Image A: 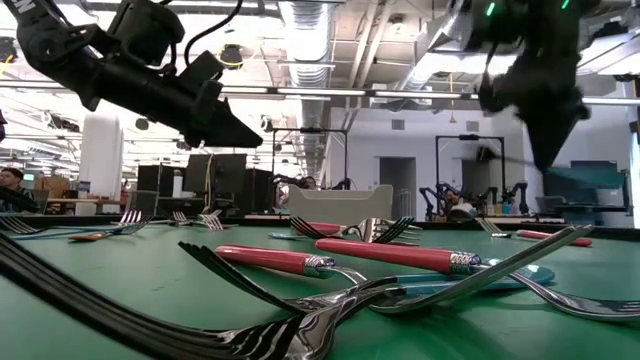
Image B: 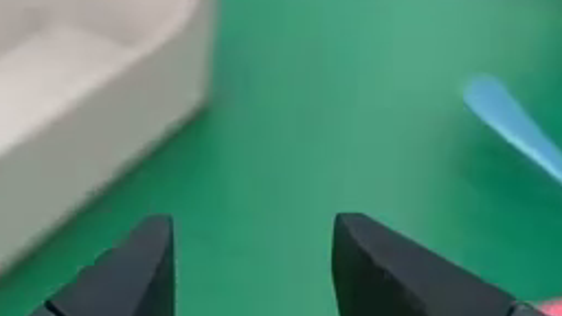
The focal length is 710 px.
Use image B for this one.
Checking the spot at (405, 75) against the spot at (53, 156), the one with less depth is the spot at (53, 156).
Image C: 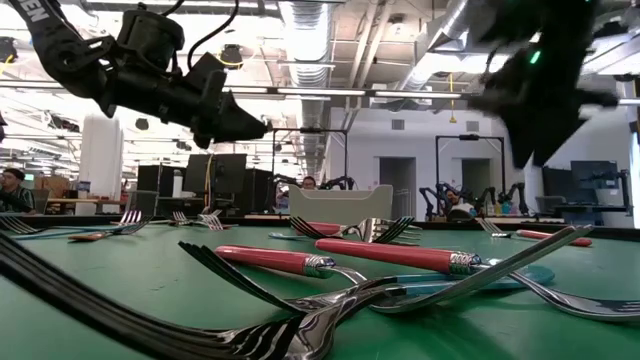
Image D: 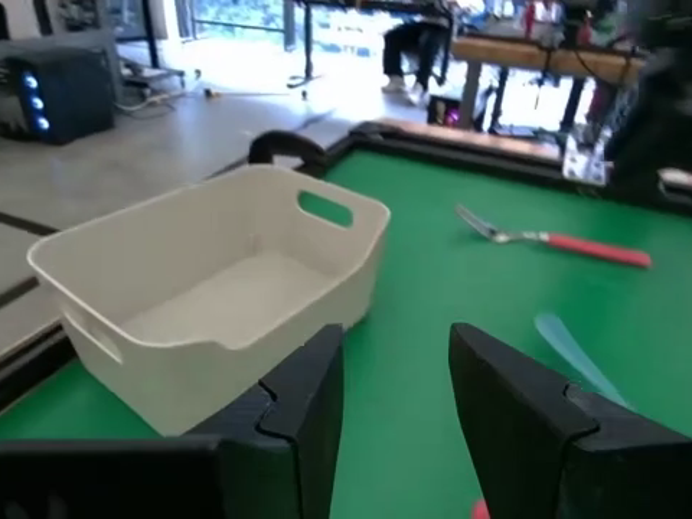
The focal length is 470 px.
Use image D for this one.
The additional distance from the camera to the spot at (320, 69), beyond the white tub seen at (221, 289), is 150.3in.
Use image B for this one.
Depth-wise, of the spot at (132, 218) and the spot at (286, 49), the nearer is the spot at (132, 218).
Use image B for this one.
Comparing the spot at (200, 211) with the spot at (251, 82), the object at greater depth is the spot at (251, 82).
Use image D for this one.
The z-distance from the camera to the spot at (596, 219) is 20.3in.
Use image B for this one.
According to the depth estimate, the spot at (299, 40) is 15.8in from the camera.
